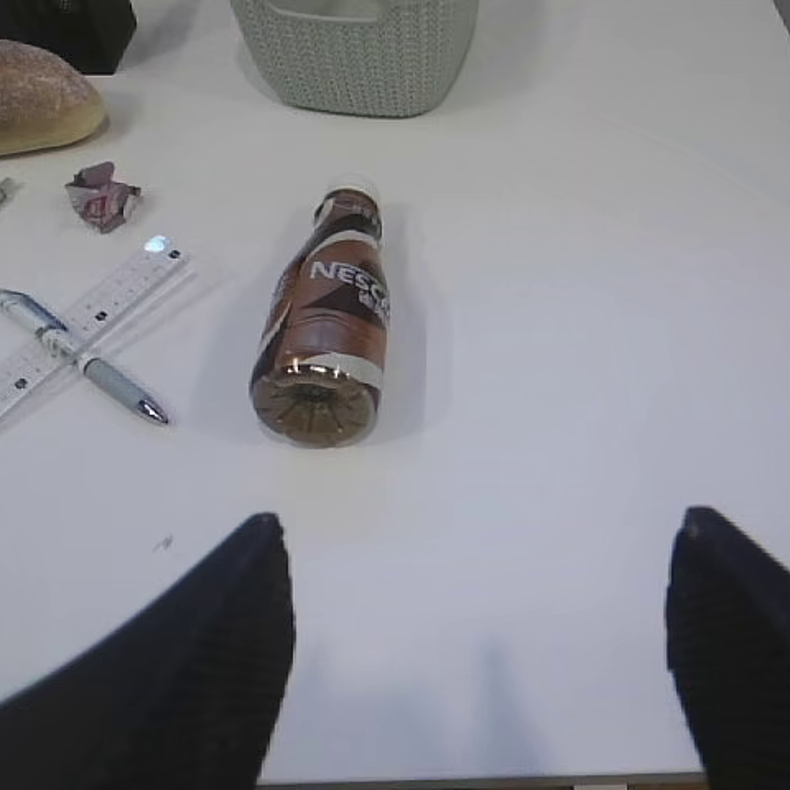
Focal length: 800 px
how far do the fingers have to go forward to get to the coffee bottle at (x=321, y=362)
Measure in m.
Still 0.214m.
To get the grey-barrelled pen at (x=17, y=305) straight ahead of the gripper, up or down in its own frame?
Move down.
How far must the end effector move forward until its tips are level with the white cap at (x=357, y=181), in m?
0.357m ahead.
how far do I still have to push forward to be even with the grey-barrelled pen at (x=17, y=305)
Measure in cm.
31.1cm or so.
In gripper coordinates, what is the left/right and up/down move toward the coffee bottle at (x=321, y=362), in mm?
Move the gripper 62mm left and 68mm down.
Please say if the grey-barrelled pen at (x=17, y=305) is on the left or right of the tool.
Hmm, left.
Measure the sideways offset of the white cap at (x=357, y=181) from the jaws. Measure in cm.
Best guess: 6.0cm left.
